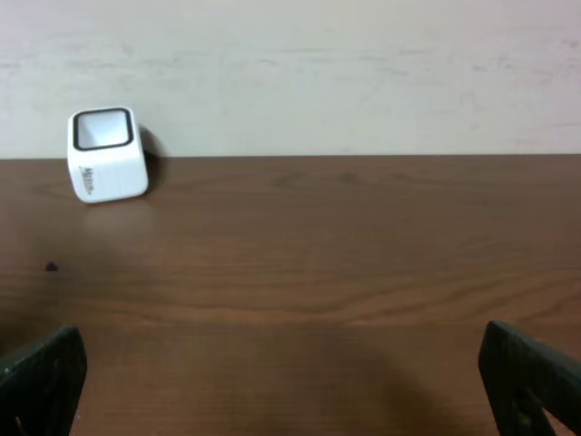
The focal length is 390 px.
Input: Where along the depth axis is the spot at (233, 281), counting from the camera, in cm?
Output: 36.2 cm
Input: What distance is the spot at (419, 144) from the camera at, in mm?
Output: 612 mm
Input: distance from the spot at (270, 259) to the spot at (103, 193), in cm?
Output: 24.1 cm
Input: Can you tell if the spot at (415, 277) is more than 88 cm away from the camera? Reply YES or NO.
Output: NO
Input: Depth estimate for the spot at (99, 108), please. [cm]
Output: 57.2 cm
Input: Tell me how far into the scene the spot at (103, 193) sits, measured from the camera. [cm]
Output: 47.9 cm
